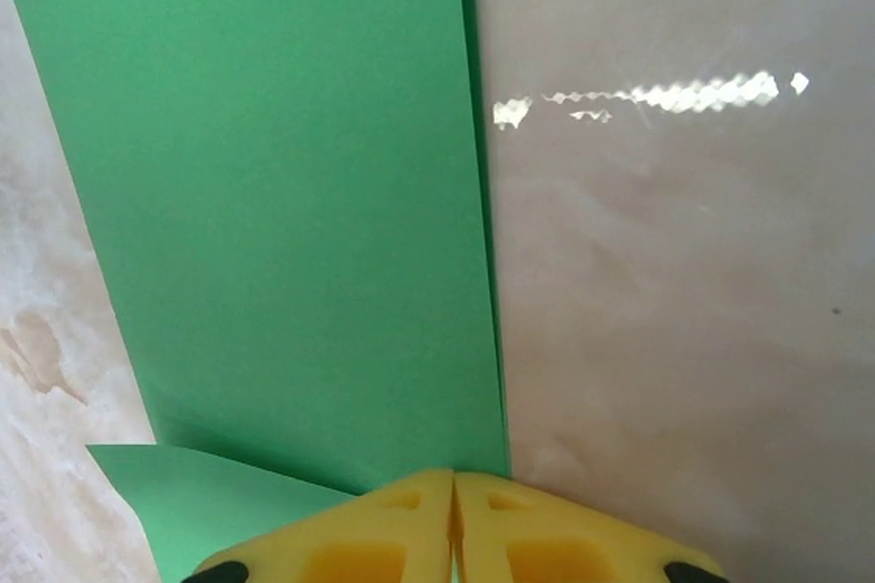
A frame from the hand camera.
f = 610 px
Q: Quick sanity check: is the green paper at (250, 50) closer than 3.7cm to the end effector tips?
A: No.
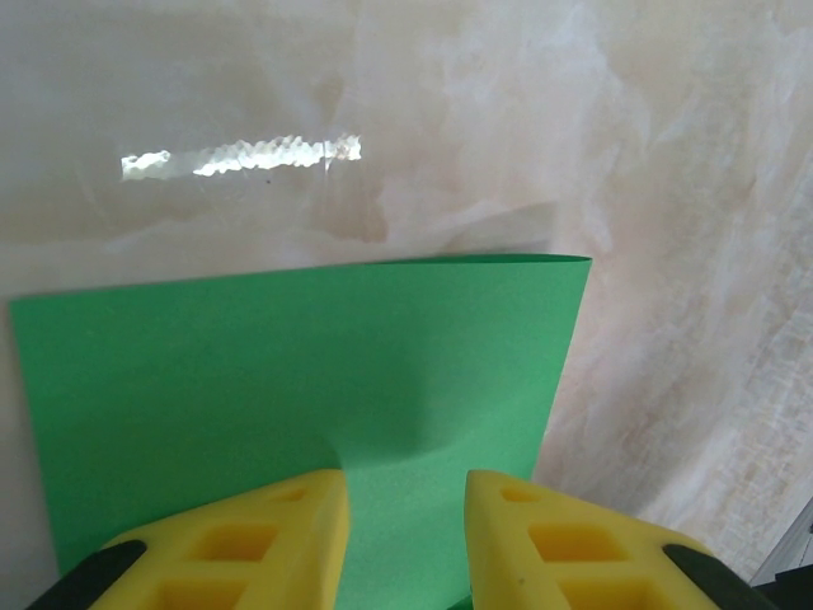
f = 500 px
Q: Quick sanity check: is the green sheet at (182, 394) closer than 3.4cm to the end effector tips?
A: No.
